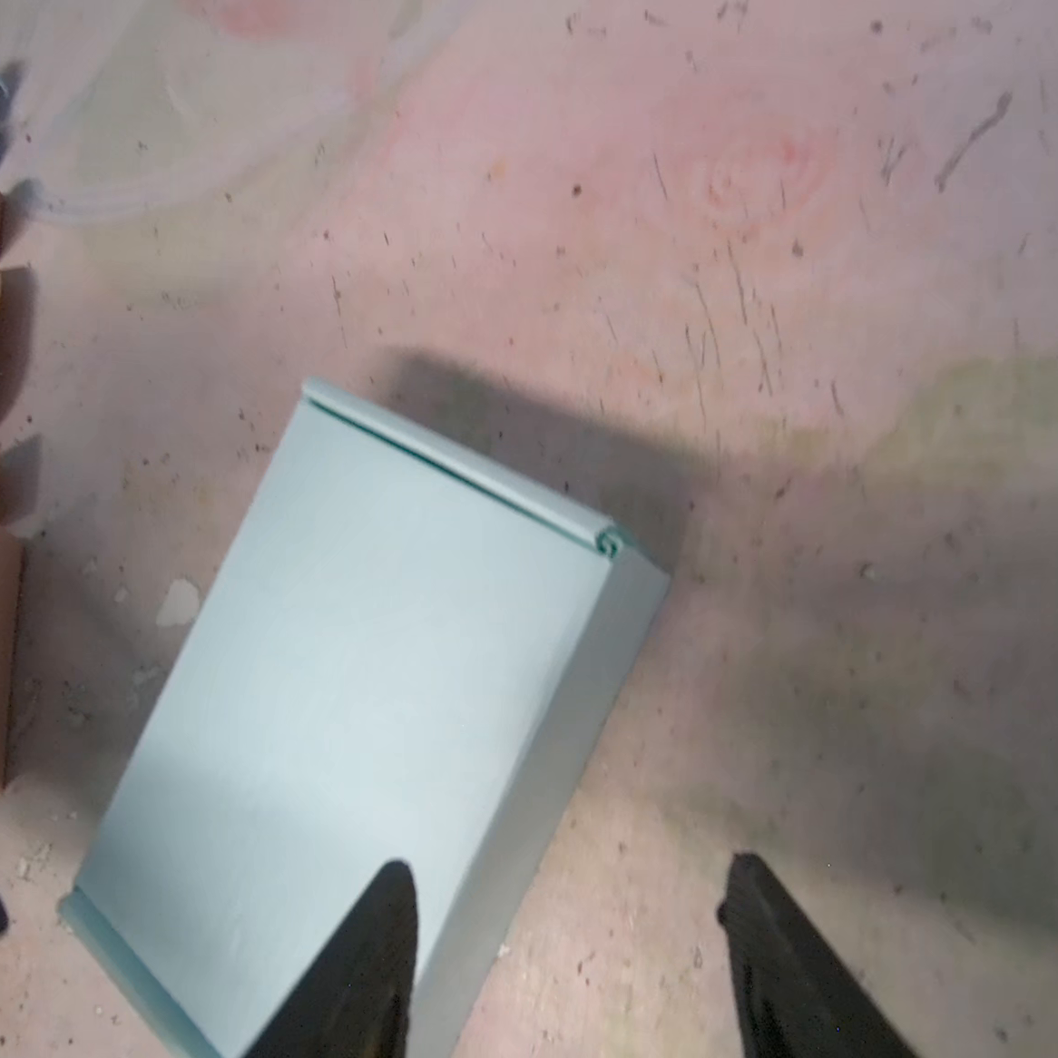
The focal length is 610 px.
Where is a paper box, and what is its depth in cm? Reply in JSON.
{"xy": [405, 662], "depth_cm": 14.7}
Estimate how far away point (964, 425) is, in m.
0.153
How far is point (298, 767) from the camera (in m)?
0.152
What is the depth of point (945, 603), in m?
0.148
